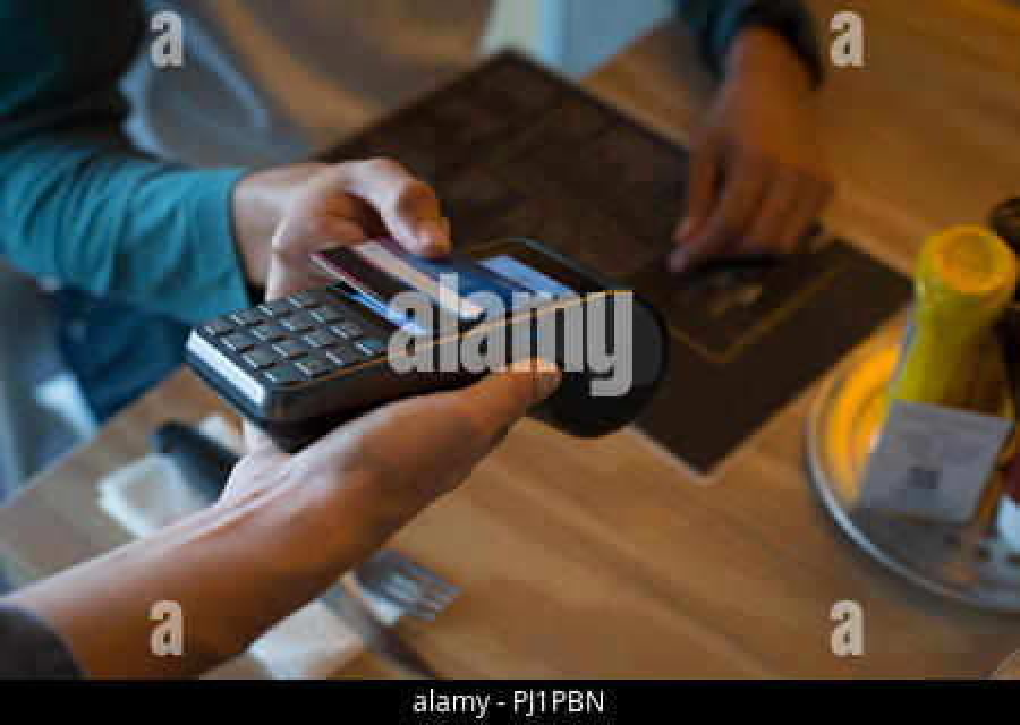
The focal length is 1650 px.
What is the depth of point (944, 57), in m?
1.051
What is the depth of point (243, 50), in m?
1.024
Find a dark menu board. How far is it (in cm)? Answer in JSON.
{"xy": [624, 232], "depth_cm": 91.6}
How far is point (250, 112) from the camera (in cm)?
106.4
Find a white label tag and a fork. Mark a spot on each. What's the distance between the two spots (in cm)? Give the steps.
White label tag: pixel (932, 461), depth ≈ 73.4 cm
Fork: pixel (406, 585), depth ≈ 74.8 cm
Difference in the image plane ≈ 24.2 cm
Depth difference = 74.8 - 73.4 = 1.4 cm
Distance = √(difference in the image plane² + depth difference²) = √(24.2² + 1.4²) = 24.2 cm
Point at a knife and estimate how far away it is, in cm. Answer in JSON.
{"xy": [375, 630], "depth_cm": 73.3}
